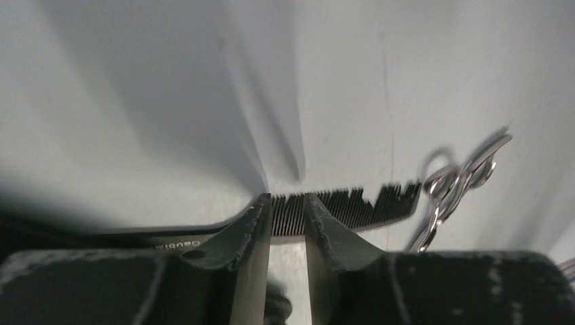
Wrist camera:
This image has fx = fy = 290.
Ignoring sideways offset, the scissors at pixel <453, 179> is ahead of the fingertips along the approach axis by 3.7cm.
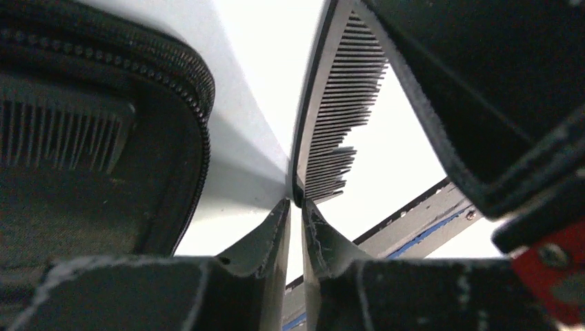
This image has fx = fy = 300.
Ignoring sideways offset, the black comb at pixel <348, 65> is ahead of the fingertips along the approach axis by 1.9cm.
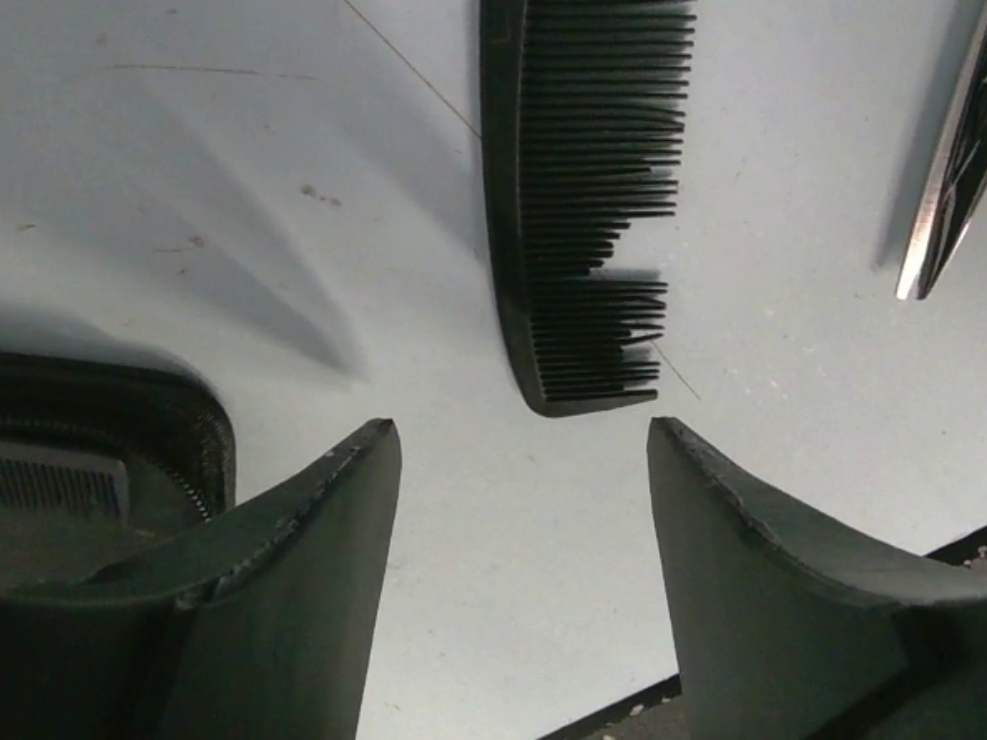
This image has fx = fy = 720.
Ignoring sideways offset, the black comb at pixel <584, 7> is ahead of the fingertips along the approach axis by 3.5cm.
